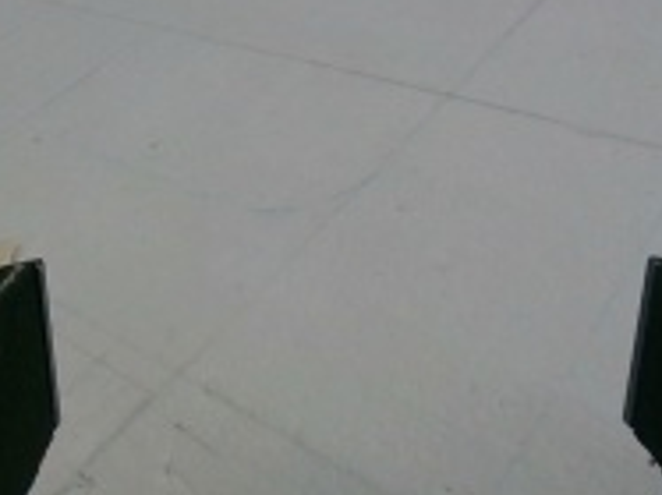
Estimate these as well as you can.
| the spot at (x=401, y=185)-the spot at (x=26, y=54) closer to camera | the spot at (x=401, y=185) |
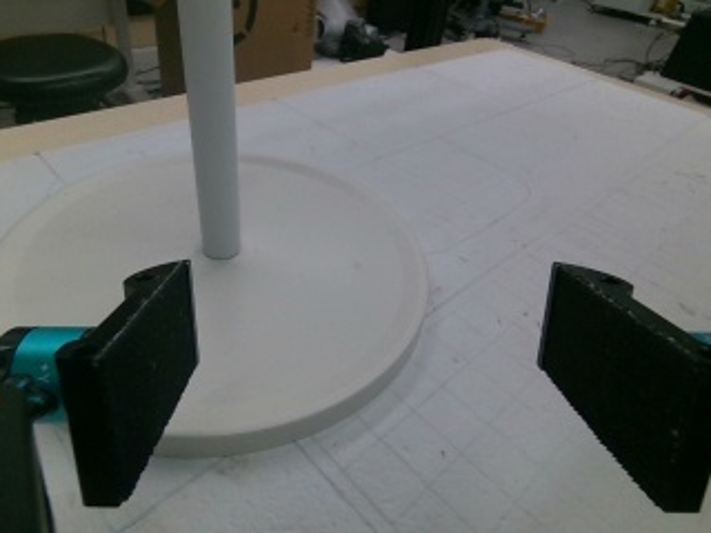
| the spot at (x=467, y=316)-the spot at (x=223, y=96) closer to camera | the spot at (x=223, y=96) |
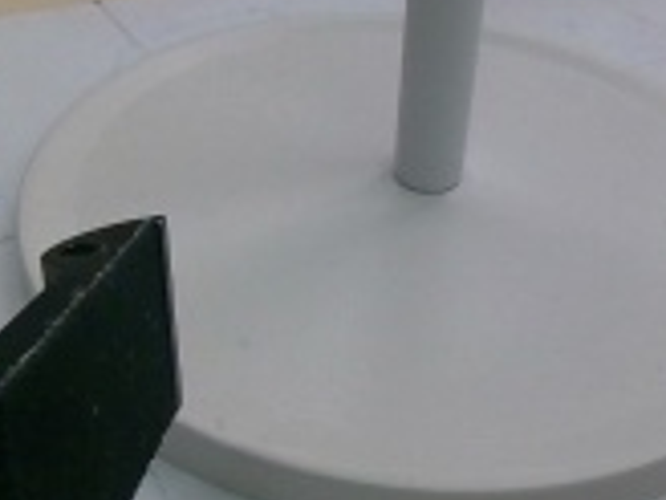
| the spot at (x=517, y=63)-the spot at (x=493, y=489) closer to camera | the spot at (x=493, y=489) |
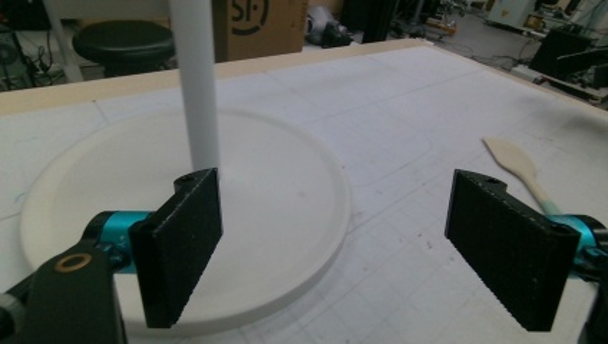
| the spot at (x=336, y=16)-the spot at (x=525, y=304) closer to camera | the spot at (x=525, y=304) |
